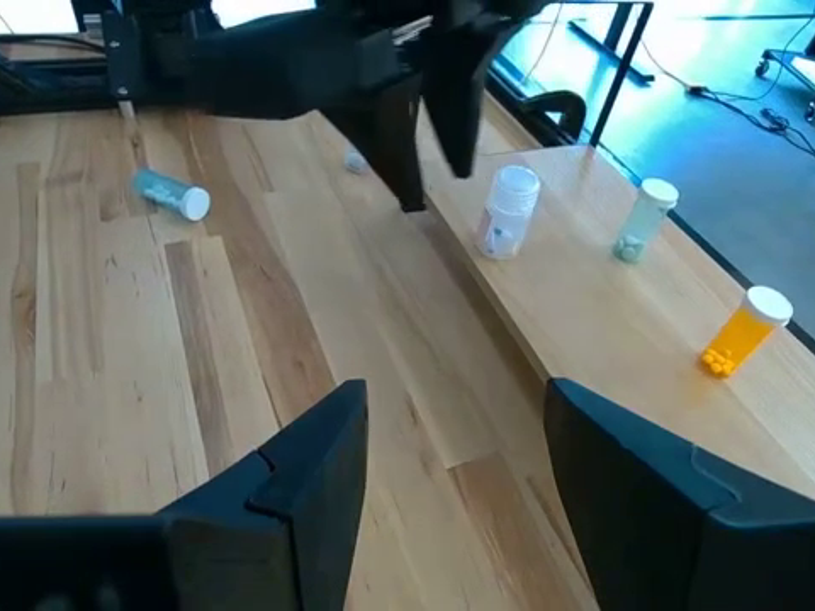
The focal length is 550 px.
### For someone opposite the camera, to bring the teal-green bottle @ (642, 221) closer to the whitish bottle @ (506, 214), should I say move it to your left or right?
Right.

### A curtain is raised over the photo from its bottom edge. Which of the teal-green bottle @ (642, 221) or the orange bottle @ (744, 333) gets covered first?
The orange bottle.

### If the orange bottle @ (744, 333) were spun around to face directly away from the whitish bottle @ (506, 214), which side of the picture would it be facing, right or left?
Right.

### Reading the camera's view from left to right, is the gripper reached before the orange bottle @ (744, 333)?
Yes.

